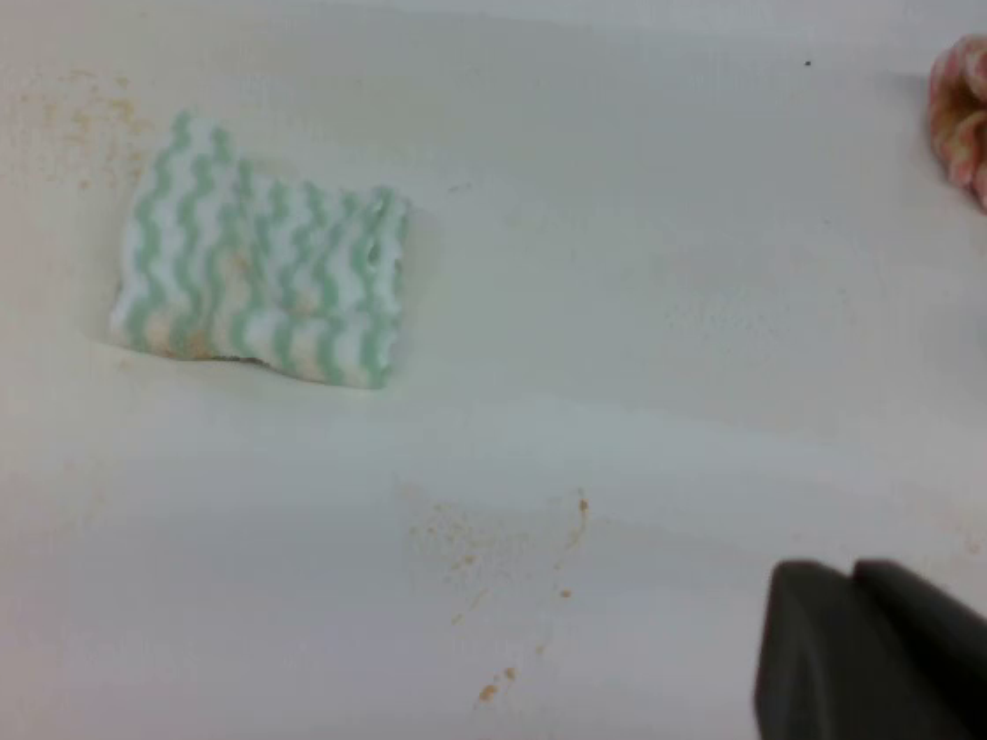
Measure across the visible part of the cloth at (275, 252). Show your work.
Physical span ≈ 10.0 cm
Opposite edges: (125, 225), (401, 276)
Span in the image = √((401 − 125)² + (276 − 225)²) = 281 px
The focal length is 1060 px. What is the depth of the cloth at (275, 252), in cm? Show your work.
Distance from the camera = focal length × physical span / span in the image = 1060 × 10.0 / 281 = 37.7 cm
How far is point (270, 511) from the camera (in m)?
0.30
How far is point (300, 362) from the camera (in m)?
0.34
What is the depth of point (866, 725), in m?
0.08
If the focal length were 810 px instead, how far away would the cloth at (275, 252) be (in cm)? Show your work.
Distance from the camera = focal length × physical span / span in the image = 810 × 10.0 / 281 = 28.8 cm
